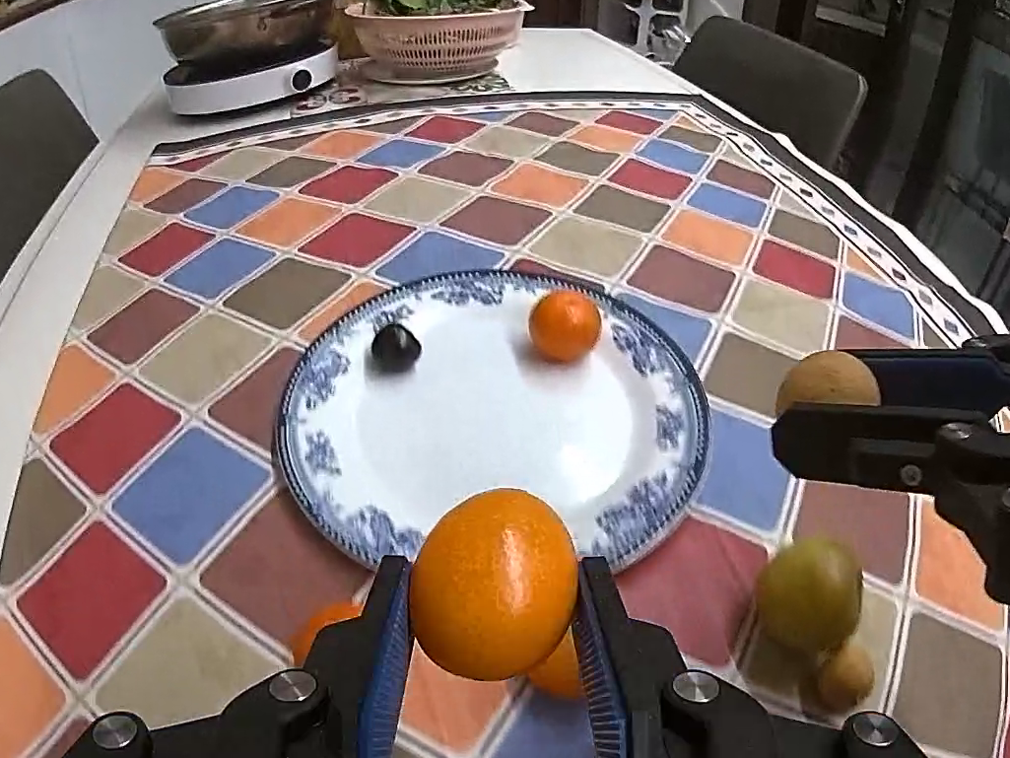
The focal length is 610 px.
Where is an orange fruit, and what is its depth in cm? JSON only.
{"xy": [491, 593], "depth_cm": 10.2}
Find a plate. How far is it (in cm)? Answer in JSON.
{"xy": [376, 450], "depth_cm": 29.0}
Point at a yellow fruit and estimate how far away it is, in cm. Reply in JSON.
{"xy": [846, 678], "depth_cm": 19.1}
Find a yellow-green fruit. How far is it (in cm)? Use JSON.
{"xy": [808, 588], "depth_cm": 20.0}
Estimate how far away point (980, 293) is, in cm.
109.1
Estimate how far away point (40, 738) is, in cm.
18.0
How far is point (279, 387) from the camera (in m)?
0.324
